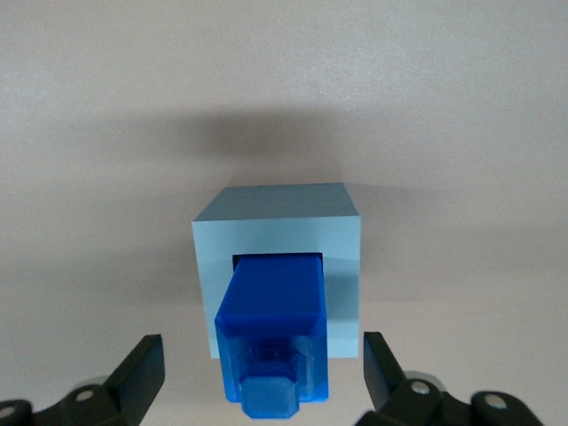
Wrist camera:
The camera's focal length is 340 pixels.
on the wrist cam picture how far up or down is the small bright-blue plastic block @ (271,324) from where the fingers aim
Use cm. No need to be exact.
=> 1 centimetre up
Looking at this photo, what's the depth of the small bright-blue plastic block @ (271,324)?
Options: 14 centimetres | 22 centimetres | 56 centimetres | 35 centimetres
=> 14 centimetres
